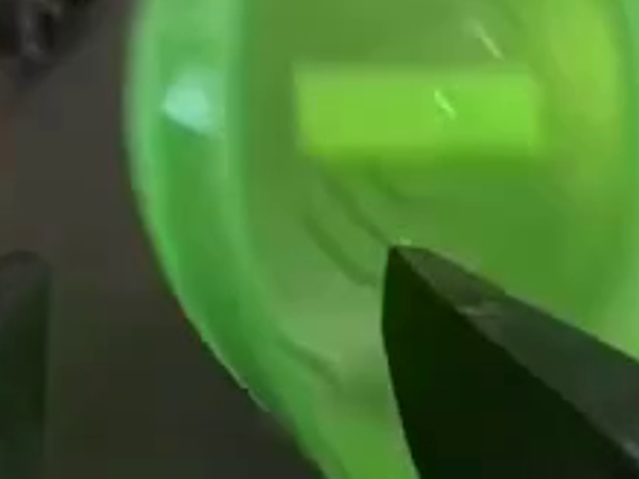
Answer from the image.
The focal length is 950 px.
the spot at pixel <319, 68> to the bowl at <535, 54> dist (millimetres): 43
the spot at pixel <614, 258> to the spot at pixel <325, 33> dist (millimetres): 65
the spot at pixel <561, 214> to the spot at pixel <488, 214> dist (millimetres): 14
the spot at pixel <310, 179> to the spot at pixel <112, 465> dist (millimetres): 158
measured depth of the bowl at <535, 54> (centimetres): 18
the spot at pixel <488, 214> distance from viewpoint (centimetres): 17
